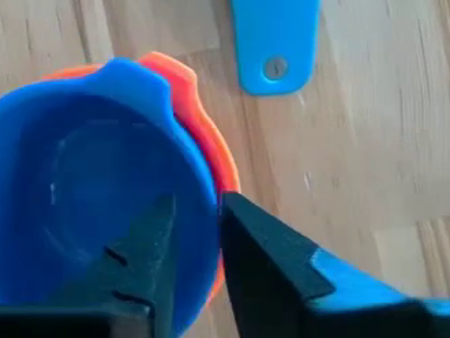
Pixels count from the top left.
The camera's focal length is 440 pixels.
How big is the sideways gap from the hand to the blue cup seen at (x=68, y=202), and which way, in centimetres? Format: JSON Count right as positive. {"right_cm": -4}
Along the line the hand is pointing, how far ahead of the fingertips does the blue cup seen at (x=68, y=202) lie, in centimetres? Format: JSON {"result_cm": 4}
